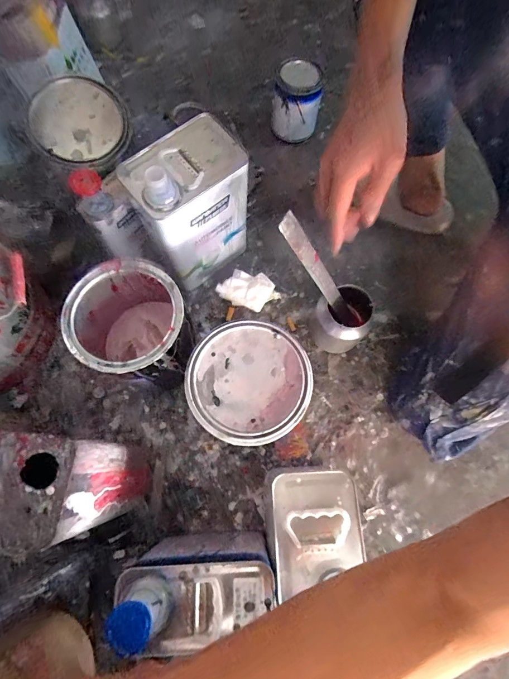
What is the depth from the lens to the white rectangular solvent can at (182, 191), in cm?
57.2
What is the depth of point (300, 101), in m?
0.710
